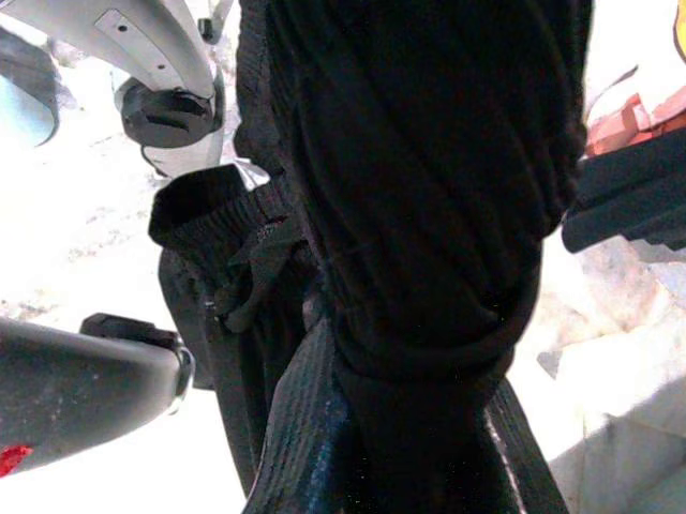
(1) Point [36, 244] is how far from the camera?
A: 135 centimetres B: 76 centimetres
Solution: B
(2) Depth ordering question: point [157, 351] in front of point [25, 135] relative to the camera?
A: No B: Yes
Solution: B
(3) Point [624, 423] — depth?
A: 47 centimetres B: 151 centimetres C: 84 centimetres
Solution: C
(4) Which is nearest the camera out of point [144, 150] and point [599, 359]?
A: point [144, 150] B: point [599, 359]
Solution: A
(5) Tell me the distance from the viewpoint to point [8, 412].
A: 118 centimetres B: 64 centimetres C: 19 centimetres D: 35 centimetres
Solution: C
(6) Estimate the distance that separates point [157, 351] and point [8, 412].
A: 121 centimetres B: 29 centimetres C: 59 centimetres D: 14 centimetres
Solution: D
